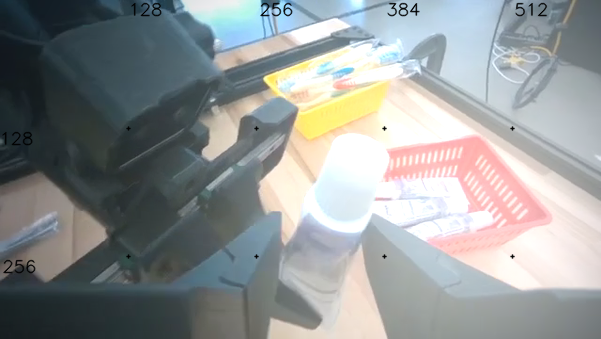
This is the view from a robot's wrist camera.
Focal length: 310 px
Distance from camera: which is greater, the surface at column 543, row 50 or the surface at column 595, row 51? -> the surface at column 543, row 50
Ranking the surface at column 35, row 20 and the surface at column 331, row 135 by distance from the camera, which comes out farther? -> the surface at column 331, row 135
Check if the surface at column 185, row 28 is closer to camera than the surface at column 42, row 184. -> yep
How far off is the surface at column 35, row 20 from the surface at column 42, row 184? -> 38.1 cm
